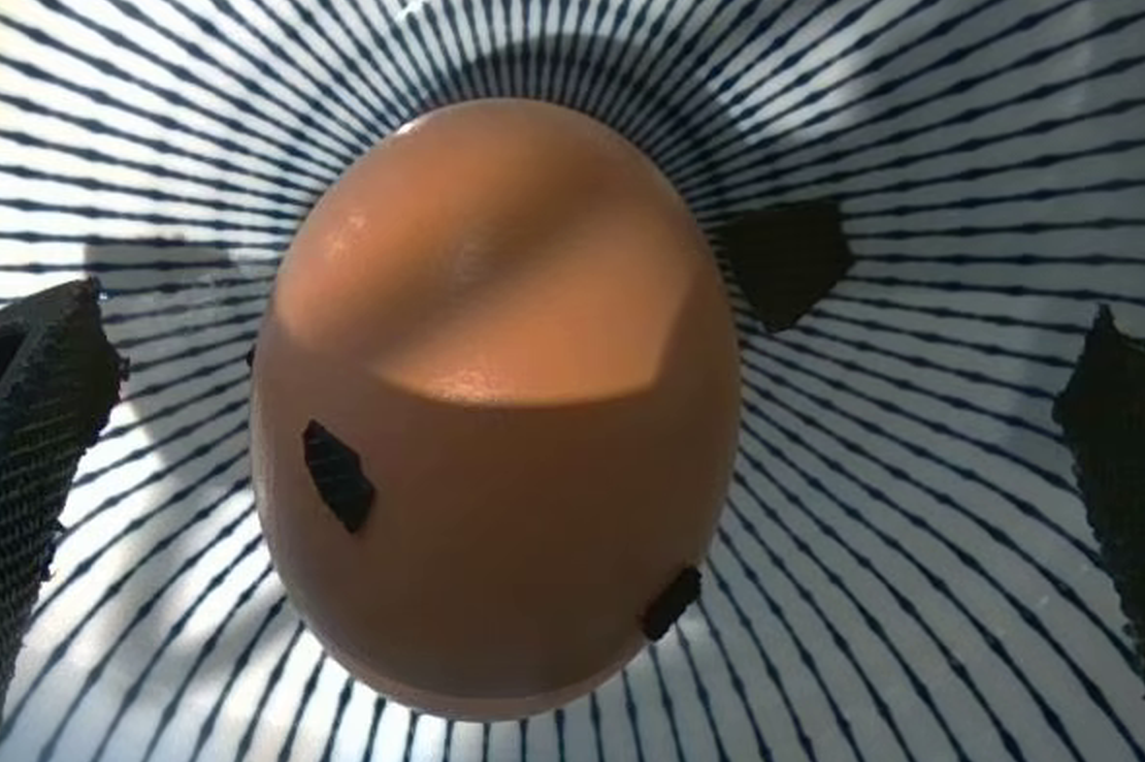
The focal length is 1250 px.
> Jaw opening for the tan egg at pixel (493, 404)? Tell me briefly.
4.2 cm or so.
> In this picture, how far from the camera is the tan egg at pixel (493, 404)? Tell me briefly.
Depth: 9.8 cm.
